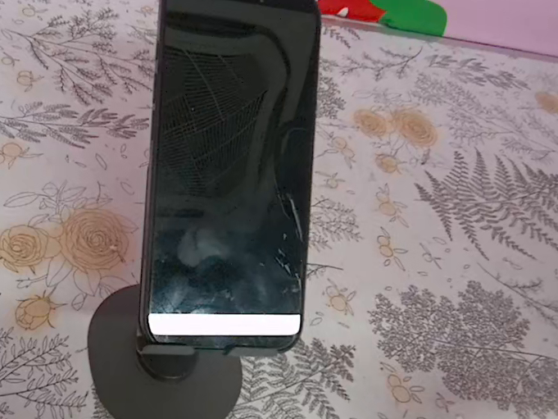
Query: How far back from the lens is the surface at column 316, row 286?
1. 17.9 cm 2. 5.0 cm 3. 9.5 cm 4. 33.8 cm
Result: 4.
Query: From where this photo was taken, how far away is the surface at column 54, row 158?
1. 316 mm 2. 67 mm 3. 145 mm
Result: 1.
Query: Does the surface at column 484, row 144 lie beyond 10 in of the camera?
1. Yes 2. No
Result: 1.
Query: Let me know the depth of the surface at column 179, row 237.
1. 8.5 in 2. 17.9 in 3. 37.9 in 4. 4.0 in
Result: 1.
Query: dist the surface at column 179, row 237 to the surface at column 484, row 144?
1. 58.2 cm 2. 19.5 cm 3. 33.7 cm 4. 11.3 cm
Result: 3.
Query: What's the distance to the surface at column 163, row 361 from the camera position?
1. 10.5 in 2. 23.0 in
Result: 1.
